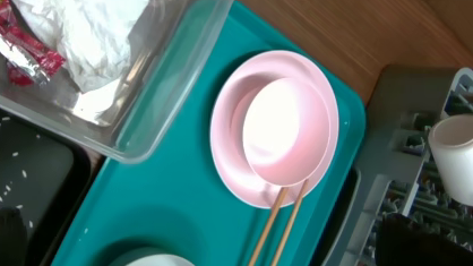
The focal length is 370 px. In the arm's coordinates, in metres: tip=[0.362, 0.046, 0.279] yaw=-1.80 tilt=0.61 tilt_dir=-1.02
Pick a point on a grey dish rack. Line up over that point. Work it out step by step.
Grey dish rack: at (394, 185)
Going straight down, the gripper lands at: (81, 132)
Error right in the image ≈ 0.371 m
Error up in the image ≈ -0.085 m
Image right, in the arm's axes = (cos(yaw), sin(yaw)) = (cos(-1.80), sin(-1.80)) = (-0.227, -0.974)
Image up, in the arm's axes = (-sin(yaw), cos(yaw)) = (0.974, -0.227)
Move = error right × image right + error up × image up = 0.371 × (-0.227, -0.974) + (-0.085) × (0.974, -0.227) = (-0.167, -0.342) m
New position = tip + move = (0.362, 0.046) + (-0.167, -0.342) = (0.195, -0.296) m
Distance to move = √((-0.167)² + (-0.342)²) = 0.381 m
Lined up already (within 0.02 m)? 0.381 ≥ 0.02, so no
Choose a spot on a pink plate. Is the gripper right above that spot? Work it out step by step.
Pink plate: at (275, 66)
Going straight down, the gripper lands at: (81, 132)
Error right in the image ≈ 0.230 m
Error up in the image ≈ 0.059 m
Image right, in the arm's axes = (cos(yaw), sin(yaw)) = (cos(-1.80), sin(-1.80)) = (-0.227, -0.974)
Image up, in the arm's axes = (-sin(yaw), cos(yaw)) = (0.974, -0.227)
Move = error right × image right + error up × image up = 0.230 × (-0.227, -0.974) + 0.059 × (0.974, -0.227) = (0.005, -0.237) m
New position = tip + move = (0.362, 0.046) + (0.005, -0.237) = (0.367, -0.191) m
Distance to move = √(0.005² + (-0.237)²) = 0.237 m
Lined up (within 0.02 m)? 0.237 ≥ 0.02, so no
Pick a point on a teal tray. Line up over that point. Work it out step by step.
Teal tray: at (160, 203)
Going straight down, the gripper lands at: (81, 132)
Error right in the image ≈ 0.095 m
Error up in the image ≈ -0.093 m
Image right, in the arm's axes = (cos(yaw), sin(yaw)) = (cos(-1.80), sin(-1.80)) = (-0.227, -0.974)
Image up, in the arm's axes = (-sin(yaw), cos(yaw)) = (0.974, -0.227)
Move = error right × image right + error up × image up = 0.095 × (-0.227, -0.974) + (-0.093) × (0.974, -0.227) = (-0.112, -0.071) m
New position = tip + move = (0.362, 0.046) + (-0.112, -0.071) = (0.250, -0.025) m
Distance to move = √((-0.112)² + (-0.071)²) = 0.133 m
Lined up already (within 0.02 m)? 0.133 ≥ 0.02, so no
